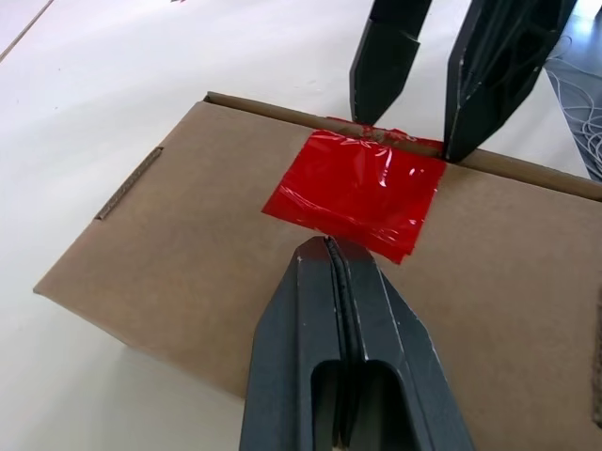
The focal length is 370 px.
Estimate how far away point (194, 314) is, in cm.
9.7
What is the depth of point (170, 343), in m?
0.092
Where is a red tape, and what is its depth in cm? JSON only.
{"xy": [364, 192], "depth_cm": 11.6}
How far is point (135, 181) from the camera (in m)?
0.129
